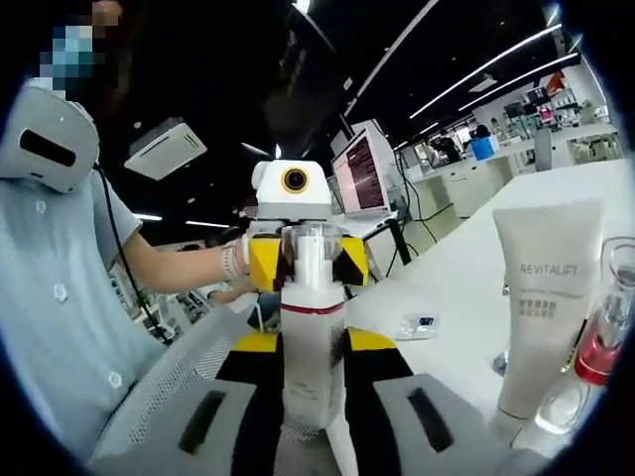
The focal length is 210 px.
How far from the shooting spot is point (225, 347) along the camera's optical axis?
9.53 inches

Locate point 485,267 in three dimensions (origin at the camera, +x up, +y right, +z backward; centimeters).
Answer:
(-5.6, 32.2, -29.5)

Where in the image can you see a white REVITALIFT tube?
(541,297)

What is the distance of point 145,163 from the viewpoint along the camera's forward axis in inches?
72.72

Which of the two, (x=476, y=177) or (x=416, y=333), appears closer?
(x=416, y=333)

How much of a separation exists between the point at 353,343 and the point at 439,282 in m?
0.350

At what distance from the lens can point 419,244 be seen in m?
2.532

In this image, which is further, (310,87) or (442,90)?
(442,90)

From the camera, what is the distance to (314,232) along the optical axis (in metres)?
0.102

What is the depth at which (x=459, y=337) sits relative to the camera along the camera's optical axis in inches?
7.89

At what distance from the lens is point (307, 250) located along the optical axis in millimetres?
101

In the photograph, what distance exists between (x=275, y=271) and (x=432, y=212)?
384.6 cm

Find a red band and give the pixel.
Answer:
(313, 310)

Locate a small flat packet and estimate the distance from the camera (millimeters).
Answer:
[417,325], 274 millimeters

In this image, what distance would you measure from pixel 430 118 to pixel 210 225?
623.2 cm

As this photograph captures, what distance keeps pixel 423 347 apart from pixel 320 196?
236 millimetres

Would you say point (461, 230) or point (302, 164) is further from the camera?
point (461, 230)

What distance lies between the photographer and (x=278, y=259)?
103mm

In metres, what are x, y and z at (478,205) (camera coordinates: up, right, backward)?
(0.409, 2.091, -2.052)

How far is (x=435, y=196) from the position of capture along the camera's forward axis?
325.5 centimetres
